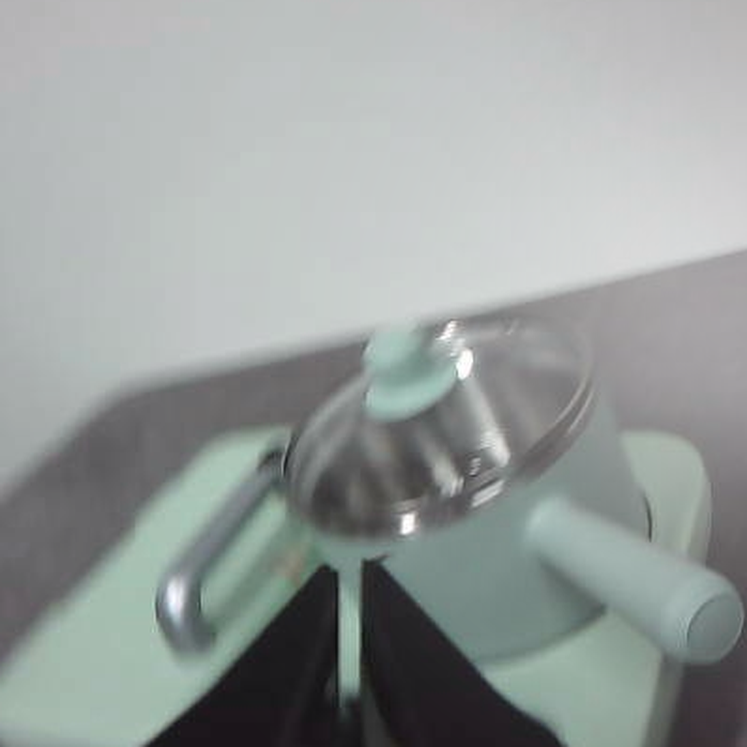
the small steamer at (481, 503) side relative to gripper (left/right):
right
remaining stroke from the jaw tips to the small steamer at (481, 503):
18.9 centimetres
